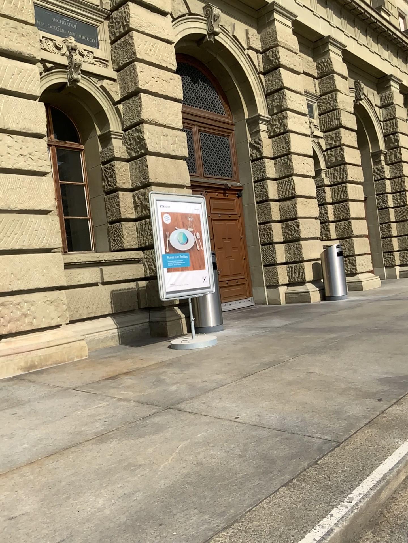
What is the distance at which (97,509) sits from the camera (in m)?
1.99

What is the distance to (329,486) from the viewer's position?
1.97 m

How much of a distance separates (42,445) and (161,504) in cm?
118

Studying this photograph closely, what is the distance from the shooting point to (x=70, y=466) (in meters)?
2.46

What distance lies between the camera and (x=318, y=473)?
2.09 m

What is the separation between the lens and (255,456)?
2.34 meters

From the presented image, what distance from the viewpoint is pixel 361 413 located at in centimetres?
279

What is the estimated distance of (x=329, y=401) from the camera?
3094mm

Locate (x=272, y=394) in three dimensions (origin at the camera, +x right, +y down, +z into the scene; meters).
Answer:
(0.51, 0.96, 3.36)

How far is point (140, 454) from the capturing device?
8.28 ft

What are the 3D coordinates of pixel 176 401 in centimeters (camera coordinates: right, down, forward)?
(-20, 102, 341)

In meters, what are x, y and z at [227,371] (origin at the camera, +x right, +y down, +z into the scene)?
(0.22, 0.97, 4.17)

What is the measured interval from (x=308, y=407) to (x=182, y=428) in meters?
0.85

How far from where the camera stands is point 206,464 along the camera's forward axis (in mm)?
2305
